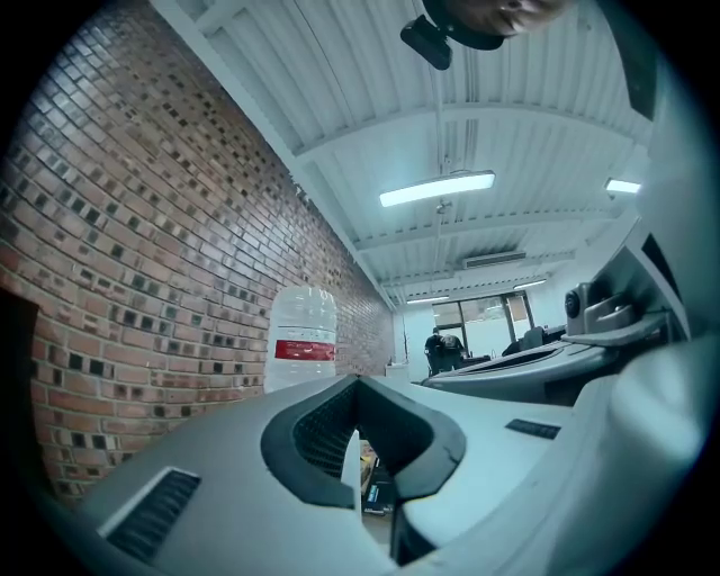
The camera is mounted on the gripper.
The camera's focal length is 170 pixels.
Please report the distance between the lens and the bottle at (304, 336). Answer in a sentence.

The depth of the bottle at (304, 336) is 478mm.

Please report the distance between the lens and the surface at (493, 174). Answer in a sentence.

The depth of the surface at (493, 174) is 1177mm.

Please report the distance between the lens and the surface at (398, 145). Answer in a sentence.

The depth of the surface at (398, 145) is 1400mm.

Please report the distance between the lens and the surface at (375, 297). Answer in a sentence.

The depth of the surface at (375, 297) is 3463mm.

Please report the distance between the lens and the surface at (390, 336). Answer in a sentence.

The depth of the surface at (390, 336) is 4575mm.

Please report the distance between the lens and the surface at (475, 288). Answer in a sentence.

The depth of the surface at (475, 288) is 4354mm.

